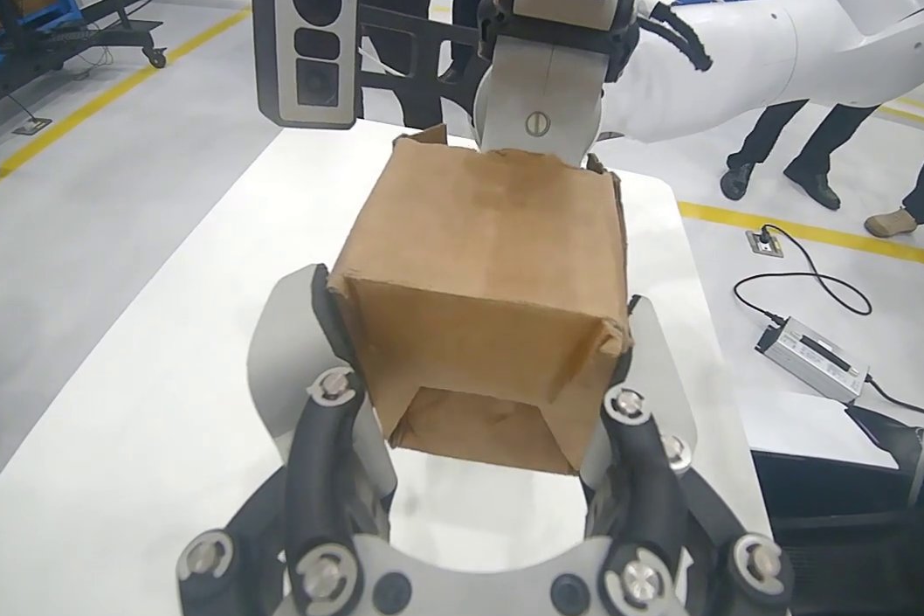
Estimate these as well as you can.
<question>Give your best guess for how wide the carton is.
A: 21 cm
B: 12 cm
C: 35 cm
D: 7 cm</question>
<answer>D: 7 cm</answer>
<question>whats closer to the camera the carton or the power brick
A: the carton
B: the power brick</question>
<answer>A: the carton</answer>
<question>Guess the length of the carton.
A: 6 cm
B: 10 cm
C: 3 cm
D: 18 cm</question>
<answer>B: 10 cm</answer>
